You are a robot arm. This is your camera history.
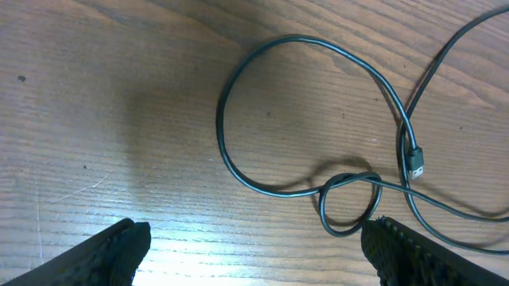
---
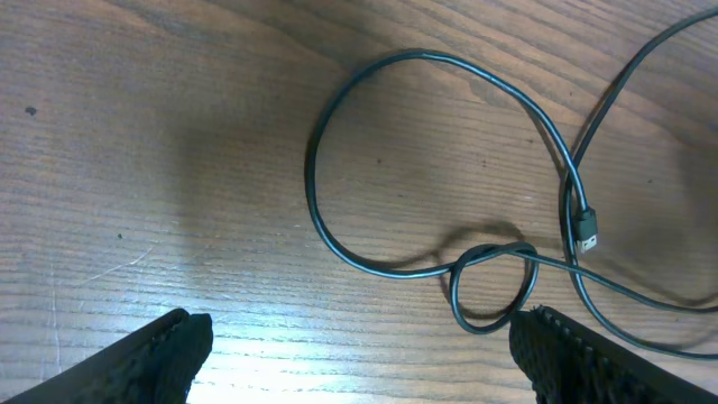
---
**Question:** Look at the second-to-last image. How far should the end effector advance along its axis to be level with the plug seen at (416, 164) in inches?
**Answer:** 5.0 in.

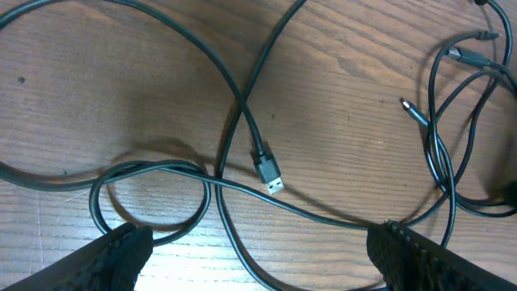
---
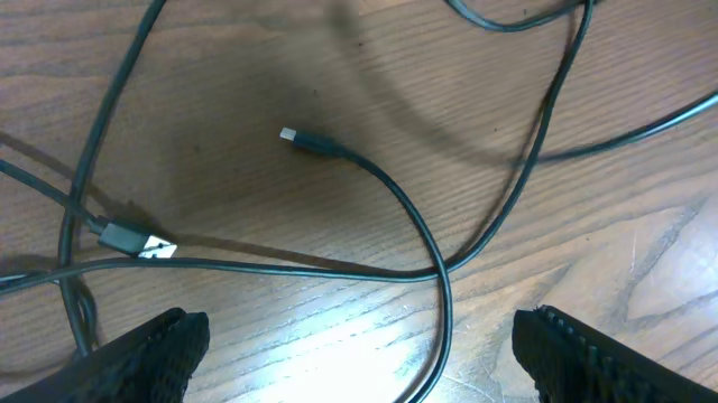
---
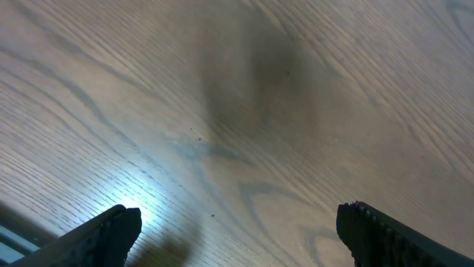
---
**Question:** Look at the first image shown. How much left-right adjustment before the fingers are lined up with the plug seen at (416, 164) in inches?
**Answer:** 5.6 in right.

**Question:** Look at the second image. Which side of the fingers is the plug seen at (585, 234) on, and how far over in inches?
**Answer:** 5.6 in right.

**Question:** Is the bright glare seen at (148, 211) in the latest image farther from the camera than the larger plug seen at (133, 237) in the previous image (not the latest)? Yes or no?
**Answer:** Yes.

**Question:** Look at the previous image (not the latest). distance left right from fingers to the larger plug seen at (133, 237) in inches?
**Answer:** 4.1 in left.

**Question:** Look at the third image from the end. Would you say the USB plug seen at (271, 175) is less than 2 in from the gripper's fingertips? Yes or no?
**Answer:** No.

